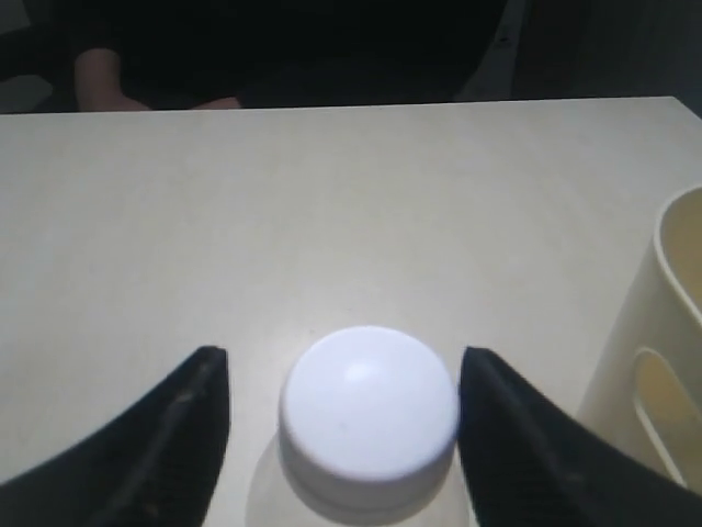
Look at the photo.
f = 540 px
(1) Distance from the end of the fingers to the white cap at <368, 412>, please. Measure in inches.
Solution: Distance is 0.4 inches.
